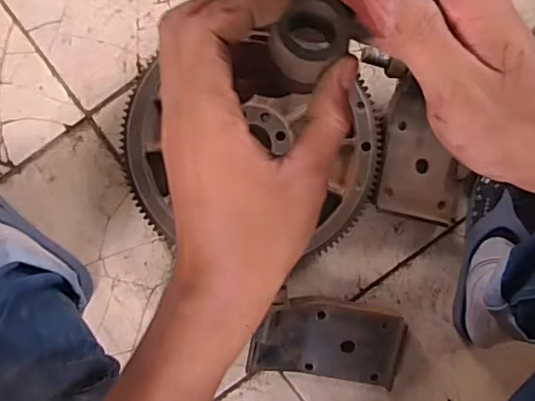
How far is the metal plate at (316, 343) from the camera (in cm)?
72.0
